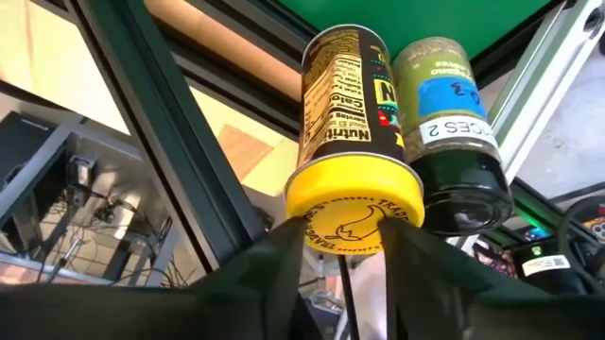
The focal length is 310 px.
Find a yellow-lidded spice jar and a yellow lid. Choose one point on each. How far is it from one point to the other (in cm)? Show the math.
Yellow-lidded spice jar: at (352, 133), depth: about 10.5 cm
Yellow lid: at (354, 222), depth: about 10.4 cm
Offset in the image plane: about 3.0 cm
Depth offset = 10.5 - 10.4 = 0.1 cm
Total distance = sqrt(offset in the image plane^2 + depth offset^2) = sqrt(3.0^2 + 0.1^2) = 3.0 cm
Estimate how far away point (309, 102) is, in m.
0.127
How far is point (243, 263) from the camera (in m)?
0.067
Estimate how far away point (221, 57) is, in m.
0.196
